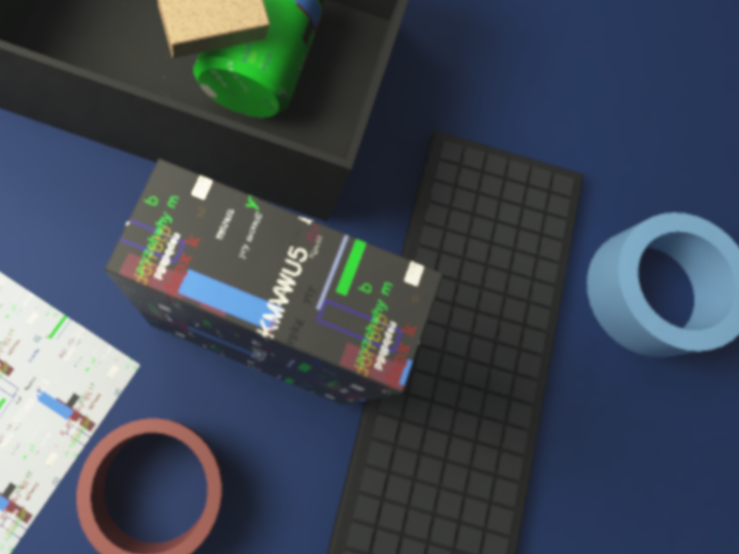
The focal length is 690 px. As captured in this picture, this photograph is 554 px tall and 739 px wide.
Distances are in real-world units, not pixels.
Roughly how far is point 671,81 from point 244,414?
47.5 centimetres

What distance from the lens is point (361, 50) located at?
23.44 inches

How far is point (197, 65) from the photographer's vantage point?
1.666ft

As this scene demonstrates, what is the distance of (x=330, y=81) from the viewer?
0.584 meters

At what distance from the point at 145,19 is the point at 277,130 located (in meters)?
0.151

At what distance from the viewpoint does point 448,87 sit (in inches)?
23.87

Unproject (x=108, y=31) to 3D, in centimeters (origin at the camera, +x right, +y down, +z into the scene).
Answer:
(-22.1, -20.8, 55.6)

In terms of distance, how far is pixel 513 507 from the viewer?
0.526 meters

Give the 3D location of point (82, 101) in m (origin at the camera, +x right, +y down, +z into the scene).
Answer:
(-0.203, -0.124, 0.464)

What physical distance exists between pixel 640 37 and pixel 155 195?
0.504 metres

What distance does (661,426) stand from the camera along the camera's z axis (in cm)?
57.6

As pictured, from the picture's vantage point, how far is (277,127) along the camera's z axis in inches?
22.28

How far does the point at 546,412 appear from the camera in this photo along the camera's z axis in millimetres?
561
